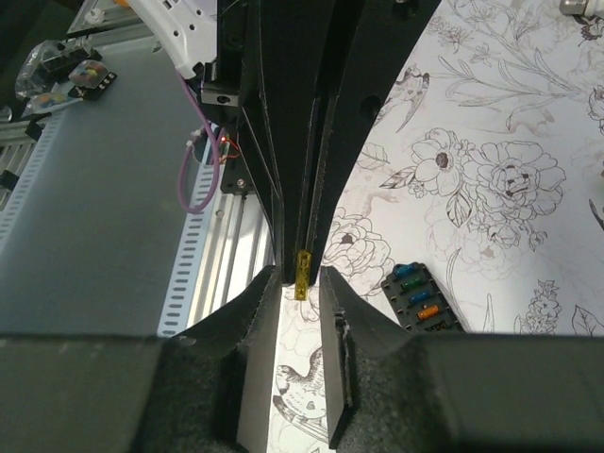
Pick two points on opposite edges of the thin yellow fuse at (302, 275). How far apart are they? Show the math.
Physical size ≈ 2.0 cm
Endpoints: (301, 300), (304, 250)
Apparent size = sqrt((304 - 301)^2 + (300 - 250)^2) = 50 px
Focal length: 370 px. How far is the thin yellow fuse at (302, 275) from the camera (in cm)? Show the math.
Distance from the camera = focal length * physical size / apparent size = 370 * 2.0 / 50 = 14.8 cm
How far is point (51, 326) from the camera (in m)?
0.501
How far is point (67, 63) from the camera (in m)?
0.734
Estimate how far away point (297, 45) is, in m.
0.112
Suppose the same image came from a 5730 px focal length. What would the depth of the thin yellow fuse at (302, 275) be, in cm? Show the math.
Distance from the camera = focal length * physical size / apparent size = 5730 * 2.0 / 50 = 229.2 cm
